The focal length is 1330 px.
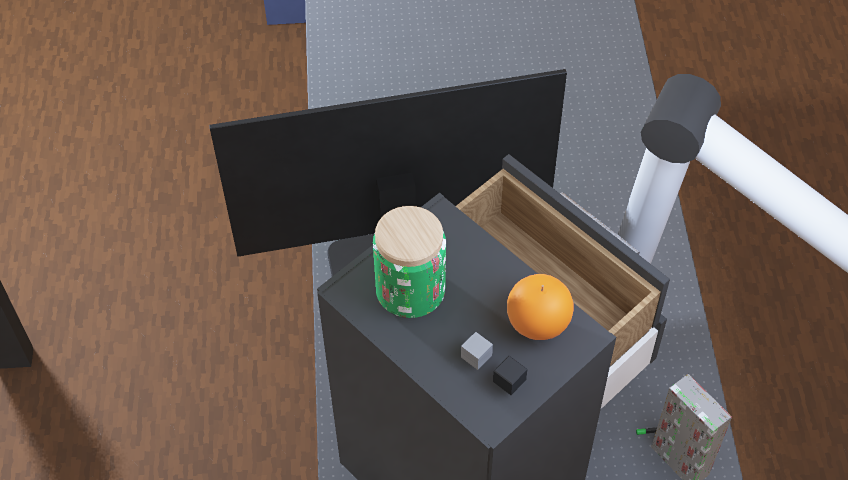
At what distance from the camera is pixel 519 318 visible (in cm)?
156.3

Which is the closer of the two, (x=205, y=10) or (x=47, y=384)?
(x=47, y=384)

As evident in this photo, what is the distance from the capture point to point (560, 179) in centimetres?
235.6

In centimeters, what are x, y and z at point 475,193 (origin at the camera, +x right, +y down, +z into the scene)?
(6.9, -6.2, 177.1)

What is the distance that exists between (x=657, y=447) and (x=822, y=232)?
0.498 m

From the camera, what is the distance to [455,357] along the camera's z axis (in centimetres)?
159.3

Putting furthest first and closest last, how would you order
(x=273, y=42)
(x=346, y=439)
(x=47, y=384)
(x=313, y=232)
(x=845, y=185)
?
(x=273, y=42) > (x=845, y=185) > (x=47, y=384) > (x=313, y=232) > (x=346, y=439)

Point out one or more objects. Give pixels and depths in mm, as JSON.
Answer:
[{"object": "box", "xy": [690, 430], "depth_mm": 1914}, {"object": "jar", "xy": [409, 261], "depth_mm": 1523}]

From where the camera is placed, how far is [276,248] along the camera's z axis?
2105 millimetres

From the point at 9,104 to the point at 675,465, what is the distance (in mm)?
2221

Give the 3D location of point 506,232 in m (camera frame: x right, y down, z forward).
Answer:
(0.114, -0.010, 1.839)

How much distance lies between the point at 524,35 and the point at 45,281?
1.369 m

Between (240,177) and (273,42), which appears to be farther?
(273,42)

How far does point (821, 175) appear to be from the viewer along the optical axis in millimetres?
3365

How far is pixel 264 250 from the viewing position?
2.103 meters

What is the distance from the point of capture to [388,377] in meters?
1.637

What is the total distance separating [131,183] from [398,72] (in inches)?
44.03

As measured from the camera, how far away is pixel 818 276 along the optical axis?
3.190m
